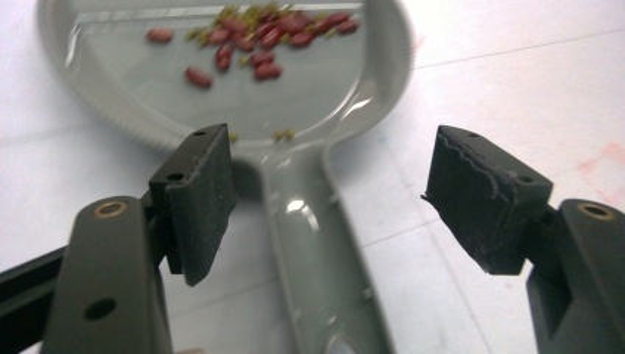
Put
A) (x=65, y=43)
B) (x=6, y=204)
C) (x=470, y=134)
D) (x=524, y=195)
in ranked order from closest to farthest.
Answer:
(x=524, y=195)
(x=470, y=134)
(x=6, y=204)
(x=65, y=43)

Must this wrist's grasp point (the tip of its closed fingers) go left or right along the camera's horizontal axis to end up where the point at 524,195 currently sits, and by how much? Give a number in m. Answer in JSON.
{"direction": "right", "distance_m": 0.044}

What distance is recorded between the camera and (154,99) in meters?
0.158

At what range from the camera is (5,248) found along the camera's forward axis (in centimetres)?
11.9

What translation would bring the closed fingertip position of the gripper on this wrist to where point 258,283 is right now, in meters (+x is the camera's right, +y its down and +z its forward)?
(-0.027, 0.048, 0.023)

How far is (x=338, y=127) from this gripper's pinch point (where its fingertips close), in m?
0.070

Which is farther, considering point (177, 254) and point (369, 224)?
point (369, 224)

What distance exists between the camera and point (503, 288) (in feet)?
0.490

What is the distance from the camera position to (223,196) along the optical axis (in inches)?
3.92

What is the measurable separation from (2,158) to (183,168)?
0.110 m

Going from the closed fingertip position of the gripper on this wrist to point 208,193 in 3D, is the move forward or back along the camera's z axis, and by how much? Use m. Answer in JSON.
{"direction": "back", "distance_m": 0.021}

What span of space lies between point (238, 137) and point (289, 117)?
0.097ft

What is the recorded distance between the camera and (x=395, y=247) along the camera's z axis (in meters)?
0.149

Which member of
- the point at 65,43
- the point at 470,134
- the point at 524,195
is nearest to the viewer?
the point at 524,195

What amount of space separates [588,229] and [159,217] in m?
0.095

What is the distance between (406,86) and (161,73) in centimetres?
13.7

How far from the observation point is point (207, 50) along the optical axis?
0.177 meters

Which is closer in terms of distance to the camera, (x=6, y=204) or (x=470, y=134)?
(x=470, y=134)

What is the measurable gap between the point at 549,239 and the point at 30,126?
195mm

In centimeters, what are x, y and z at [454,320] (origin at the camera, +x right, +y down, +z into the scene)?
(6.2, 6.3, 13.9)

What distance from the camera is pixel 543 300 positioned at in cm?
6.8

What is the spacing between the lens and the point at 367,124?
0.557 ft

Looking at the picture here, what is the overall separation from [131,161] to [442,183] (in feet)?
0.424

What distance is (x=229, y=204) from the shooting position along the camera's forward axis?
10.5 cm

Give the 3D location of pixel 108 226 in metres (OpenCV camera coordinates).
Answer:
(-0.044, 0.010, 0.068)

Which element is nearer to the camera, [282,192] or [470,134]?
[470,134]

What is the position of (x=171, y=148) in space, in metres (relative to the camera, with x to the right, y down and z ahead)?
(-0.063, -0.013, 0.144)
